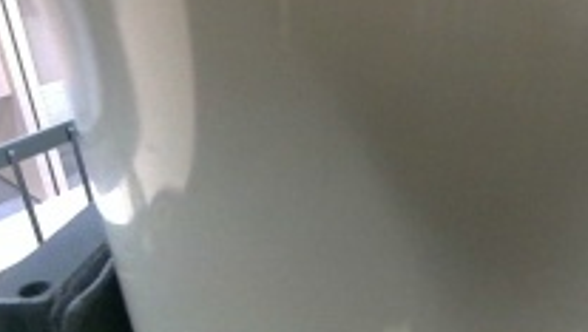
From this vantage point, how far off is the spot at (9, 114)? Spell it out.
One thousand seven hundred six millimetres.

Looking at this photo, what's the depth of the spot at (242, 12)? Spell it out.
Forty-four millimetres.

Depth estimate for the spot at (98, 217), please. Spell it out.
Eighty-five millimetres.

please estimate depth for the spot at (254, 129)
Spell it out.
Forty-eight millimetres.

What distance is the spot at (242, 228) from the camera at? Spell it out.
Fifty-four millimetres.

